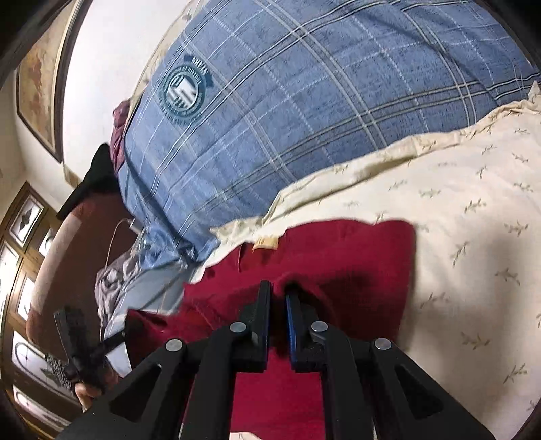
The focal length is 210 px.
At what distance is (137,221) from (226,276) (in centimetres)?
61.3

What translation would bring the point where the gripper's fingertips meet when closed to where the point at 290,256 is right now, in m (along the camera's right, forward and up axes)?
(0.021, 0.136, 0.002)

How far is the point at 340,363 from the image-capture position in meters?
0.06

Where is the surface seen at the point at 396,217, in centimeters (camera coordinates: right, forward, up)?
(13.5, 19.7, 1.3)

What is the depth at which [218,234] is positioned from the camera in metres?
0.49

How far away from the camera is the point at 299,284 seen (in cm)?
10.8

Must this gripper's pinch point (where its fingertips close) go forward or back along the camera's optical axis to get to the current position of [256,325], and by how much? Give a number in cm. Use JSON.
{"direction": "back", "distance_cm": 5.1}

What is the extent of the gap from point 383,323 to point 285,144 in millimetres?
280

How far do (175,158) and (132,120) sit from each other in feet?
0.77

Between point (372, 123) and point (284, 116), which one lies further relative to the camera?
point (284, 116)

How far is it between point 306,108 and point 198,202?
1.069ft

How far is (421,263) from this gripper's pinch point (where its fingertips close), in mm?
131

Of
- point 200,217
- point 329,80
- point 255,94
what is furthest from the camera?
point 200,217

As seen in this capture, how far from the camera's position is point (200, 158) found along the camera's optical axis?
1.305 ft

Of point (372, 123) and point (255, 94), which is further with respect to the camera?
point (255, 94)

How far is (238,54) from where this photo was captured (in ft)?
0.80

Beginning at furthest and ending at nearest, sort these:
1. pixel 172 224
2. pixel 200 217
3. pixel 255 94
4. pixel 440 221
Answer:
pixel 172 224, pixel 200 217, pixel 255 94, pixel 440 221

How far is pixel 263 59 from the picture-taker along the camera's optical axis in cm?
23.9

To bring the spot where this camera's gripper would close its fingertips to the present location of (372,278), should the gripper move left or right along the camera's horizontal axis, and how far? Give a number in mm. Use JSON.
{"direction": "right", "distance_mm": 78}

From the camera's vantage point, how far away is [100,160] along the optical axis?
2.212ft

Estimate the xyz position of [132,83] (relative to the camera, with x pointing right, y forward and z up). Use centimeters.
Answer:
(-56.9, 52.7, 58.8)

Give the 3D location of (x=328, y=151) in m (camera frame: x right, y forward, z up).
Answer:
(0.082, 0.287, 0.116)

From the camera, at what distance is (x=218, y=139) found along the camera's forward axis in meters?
0.36

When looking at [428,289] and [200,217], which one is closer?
[428,289]

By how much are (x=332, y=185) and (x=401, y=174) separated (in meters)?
0.10

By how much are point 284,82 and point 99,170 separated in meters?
0.88

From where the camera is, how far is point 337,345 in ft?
0.21
